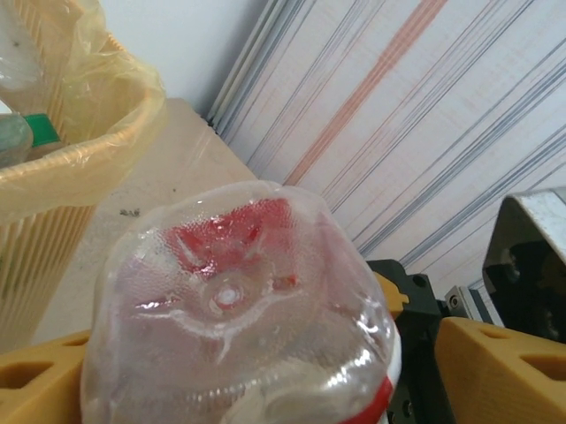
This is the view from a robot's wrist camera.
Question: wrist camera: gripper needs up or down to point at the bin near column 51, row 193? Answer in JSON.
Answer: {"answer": "up"}

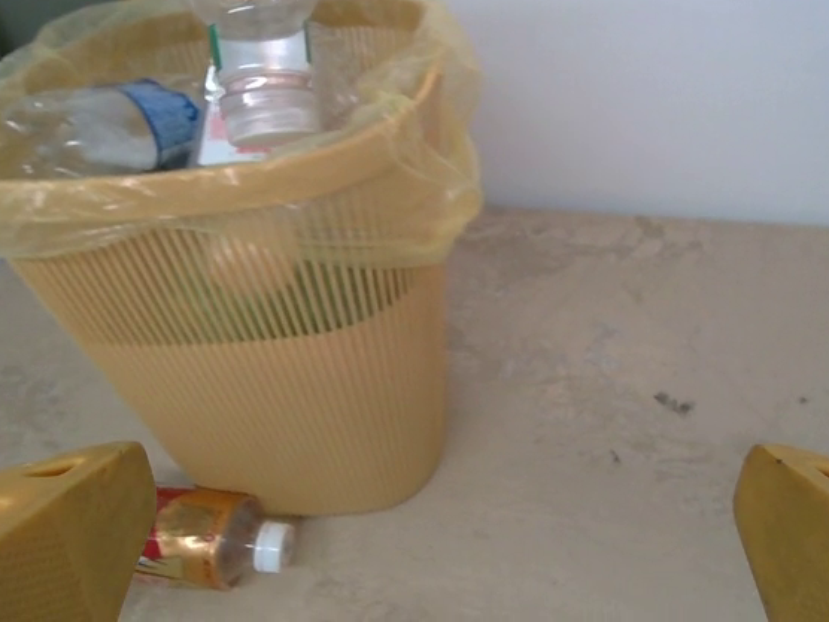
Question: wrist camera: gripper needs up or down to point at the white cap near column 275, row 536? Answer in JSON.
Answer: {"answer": "down"}

